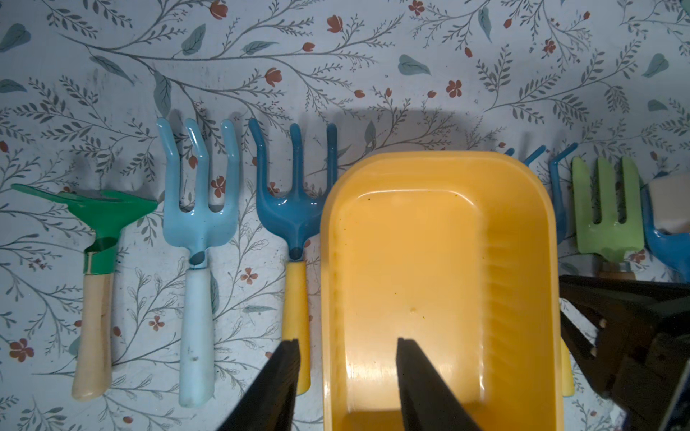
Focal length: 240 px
Q: If the green rake @ column 104, row 213 and the dark-blue rake @ column 294, row 217 traded places in a tray, with the dark-blue rake @ column 294, row 217 moving to where the green rake @ column 104, row 213 is, which way in the image would the dark-blue rake @ column 294, row 217 move, left or right?
A: Left.
Q: Which direction, left or right from the camera's perspective, does the dark-blue rake @ column 294, row 217 travel if someone pushes it directly toward the green rake @ column 104, row 213?
A: Left.
